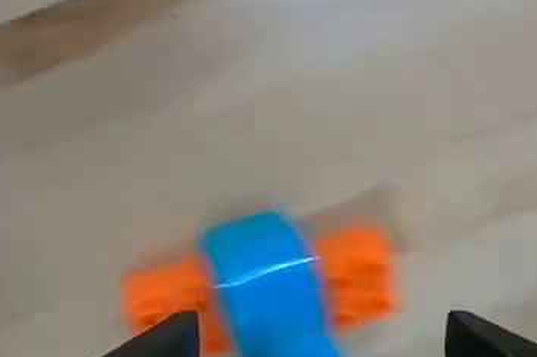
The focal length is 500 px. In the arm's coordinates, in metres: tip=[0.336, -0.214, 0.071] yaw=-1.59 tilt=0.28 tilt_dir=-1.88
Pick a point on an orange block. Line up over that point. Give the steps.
Orange block: pixel (162, 290)
Spot straight below the gripper: (263, 232)
Offset right in the picture ≈ -0.035 m
Offset up in the picture ≈ -0.020 m
Picture right, in the arm's axes = (cos(yaw), sin(yaw)) = (cos(-1.59), sin(-1.59)) = (-0.019, -1.000)
Picture up, in the arm's axes = (-sin(yaw), cos(yaw)) = (1.000, -0.019)
Move = offset right × picture right + offset up × picture up = -0.035 × (-0.019, -1.000) + (-0.020) × (1.000, -0.019) = (-0.019, 0.035) m
New position = tip + move = (0.336, -0.214) + (-0.019, 0.035) = (0.317, -0.179) m
Distance to move = √((-0.019)² + 0.035²) = 0.040 m
Already lined up (within 0.02 m)? 0.040 ≥ 0.02, so no
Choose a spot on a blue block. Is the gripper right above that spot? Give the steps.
Blue block: pixel (272, 307)
Spot straight below the gripper: (263, 232)
Offset right in the picture ≈ -0.002 m
Offset up in the picture ≈ -0.019 m
Picture right, in the arm's axes = (cos(yaw), sin(yaw)) = (cos(-1.59), sin(-1.59)) = (-0.019, -1.000)
Picture up, in the arm's axes = (-sin(yaw), cos(yaw)) = (1.000, -0.019)
Move = offset right × picture right + offset up × picture up = -0.002 × (-0.019, -1.000) + (-0.019) × (1.000, -0.019) = (-0.019, 0.002) m
New position = tip + move = (0.336, -0.214) + (-0.019, 0.002) = (0.317, -0.212) m
Distance to move = √((-0.019)² + 0.002²) = 0.019 m
Lined up (within 0.02 m)? 0.019 < 0.02, so yes
